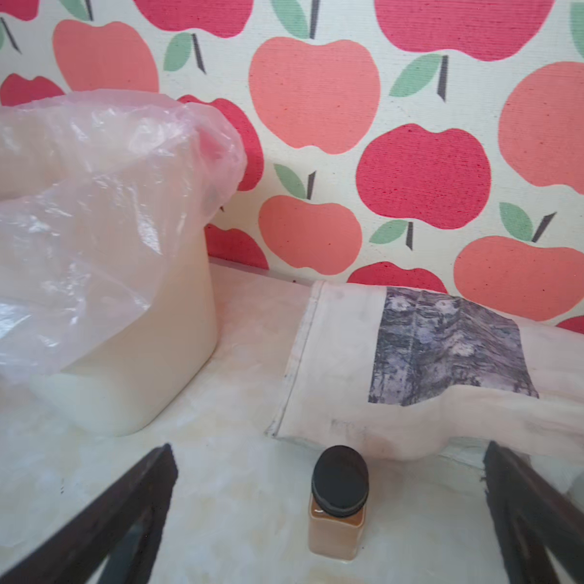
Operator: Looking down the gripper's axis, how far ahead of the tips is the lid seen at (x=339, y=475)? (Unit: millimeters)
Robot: 95
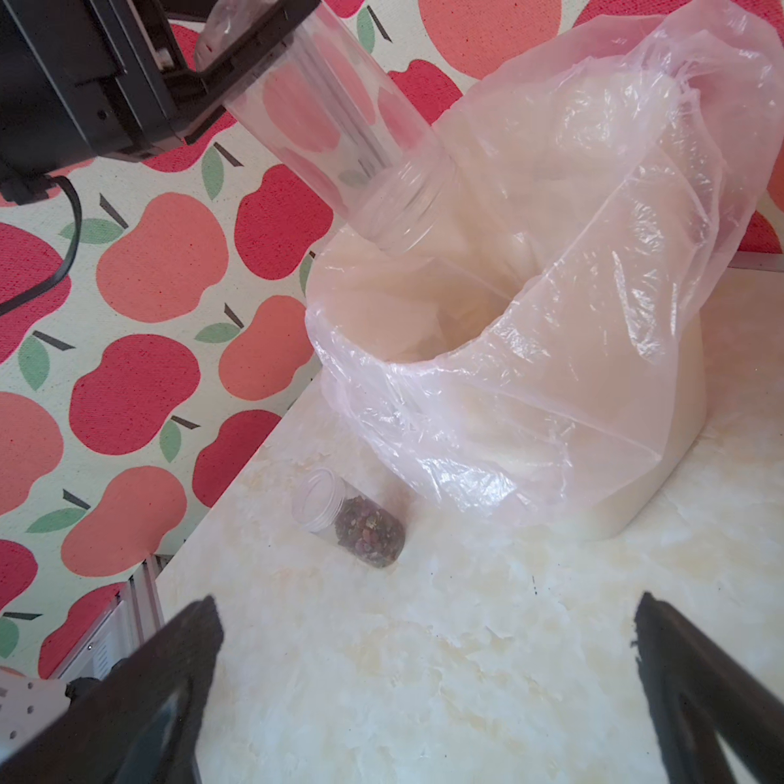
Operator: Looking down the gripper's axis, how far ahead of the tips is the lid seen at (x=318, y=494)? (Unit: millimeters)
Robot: 264
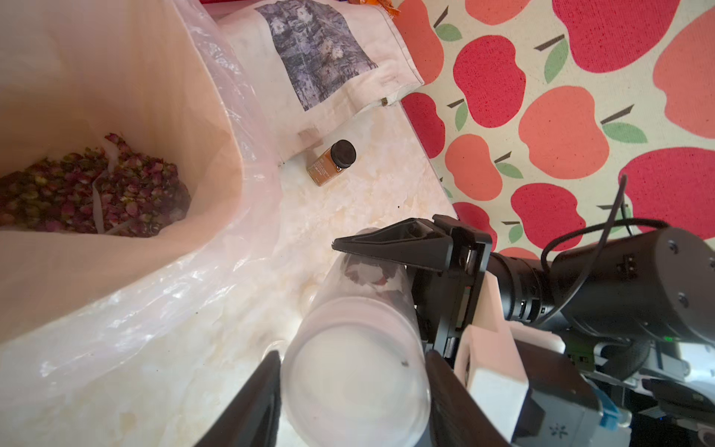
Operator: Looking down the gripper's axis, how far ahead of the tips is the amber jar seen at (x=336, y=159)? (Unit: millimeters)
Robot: 346
